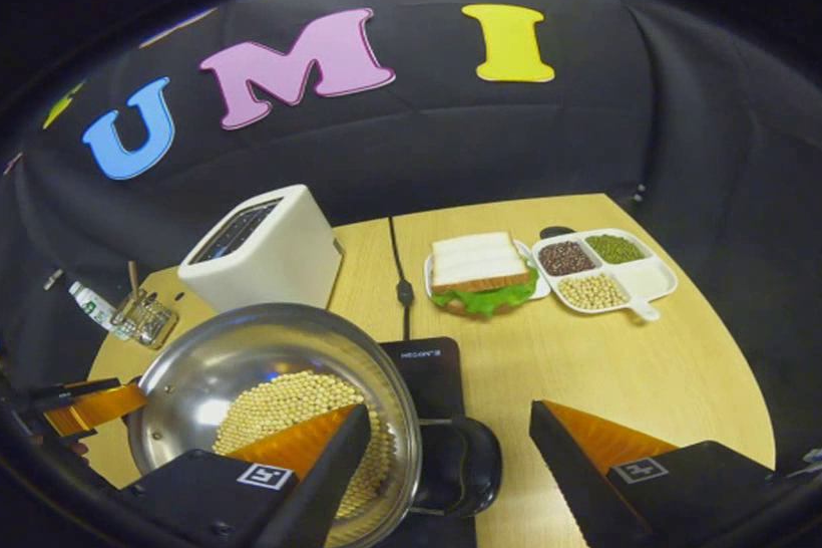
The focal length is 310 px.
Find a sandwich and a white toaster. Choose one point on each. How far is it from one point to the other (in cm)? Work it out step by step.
Sandwich: at (481, 272), depth ≈ 29.7 cm
White toaster: at (264, 260), depth ≈ 25.1 cm
Offset in the image plane ≈ 21.2 cm
Depth offset = 29.7 - 25.1 = 4.6 cm
Distance = √(offset in the image plane² + depth offset²) = √(21.2² + 4.6²) = 21.7 cm
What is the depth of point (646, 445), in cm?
7.9
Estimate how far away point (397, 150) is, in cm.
48.5
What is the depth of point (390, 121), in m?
0.431
